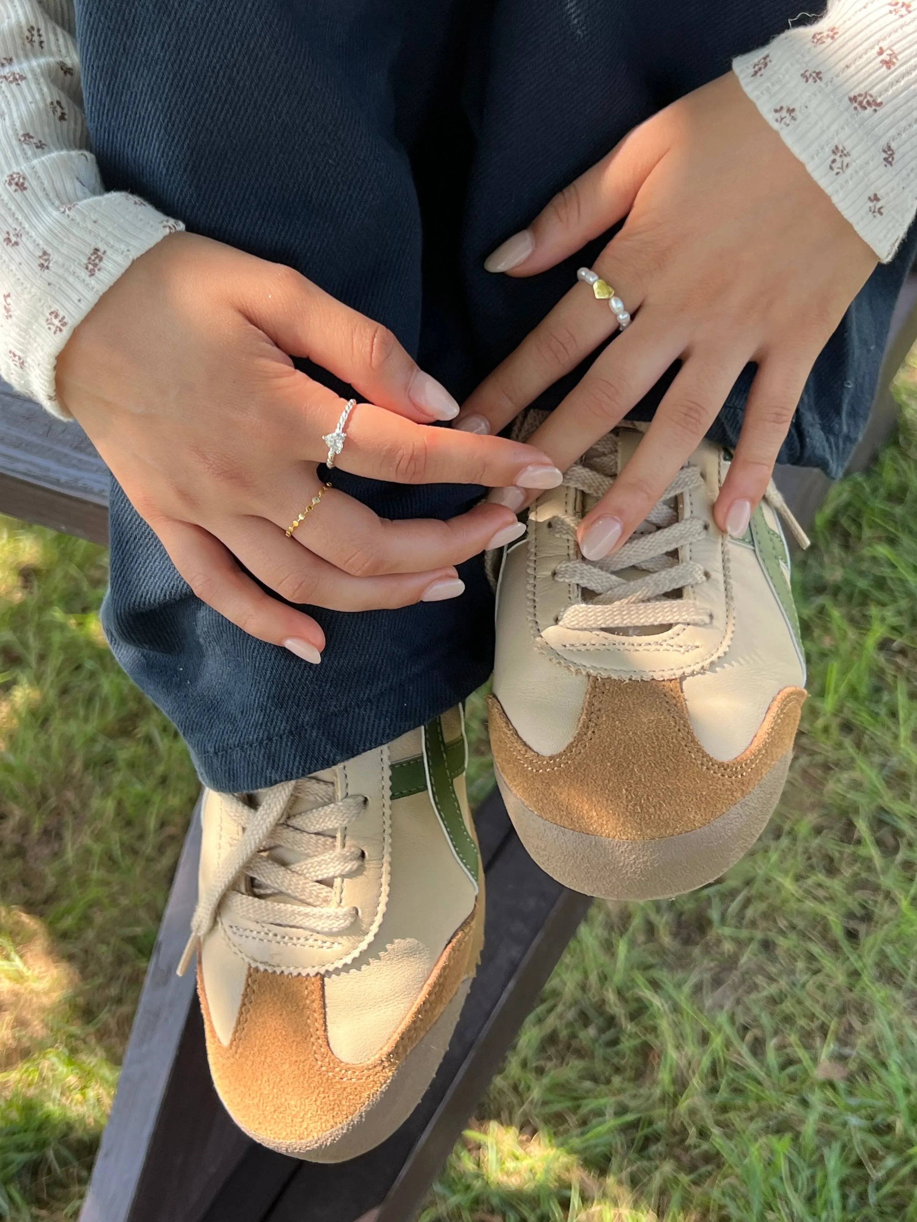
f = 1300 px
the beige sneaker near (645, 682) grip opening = 10.1 centimeters
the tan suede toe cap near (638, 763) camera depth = 41.2 centimeters
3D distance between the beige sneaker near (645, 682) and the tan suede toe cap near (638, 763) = 2.6 centimeters
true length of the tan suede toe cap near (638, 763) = 9.2 centimeters
